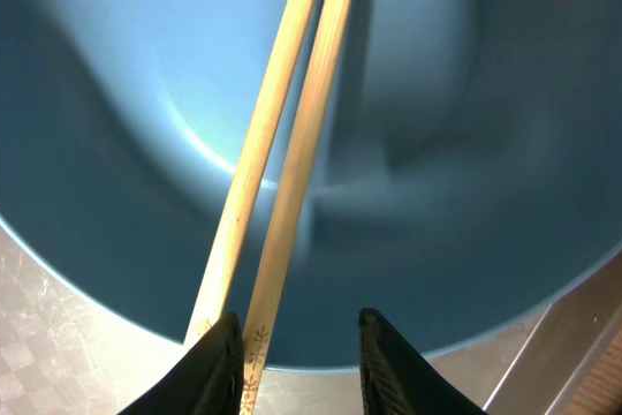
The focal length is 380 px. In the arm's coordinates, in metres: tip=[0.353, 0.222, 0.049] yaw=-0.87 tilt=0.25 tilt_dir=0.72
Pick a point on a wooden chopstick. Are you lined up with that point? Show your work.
Wooden chopstick: pixel (331, 30)
Spot straight below the gripper: (293, 290)
Offset right in the image ~ 0.010 m
Offset up in the image ~ 0.078 m
Image right, in the arm's axes = (cos(yaw), sin(yaw)) = (cos(-0.87), sin(-0.87)) = (0.645, -0.764)
Image up, in the arm's axes = (-sin(yaw), cos(yaw)) = (0.764, 0.645)
Move = offset right * image right + offset up * image up = 0.010 * (0.645, -0.764) + 0.078 * (0.764, 0.645) = (0.066, 0.043) m
Target = tip + move = (0.353, 0.222) + (0.066, 0.043) = (0.419, 0.265) m
Distance to move = sqrt(0.066**2 + 0.043**2) = 0.079 m
Lined up (within 0.02 m)? 0.079 >= 0.02, so no
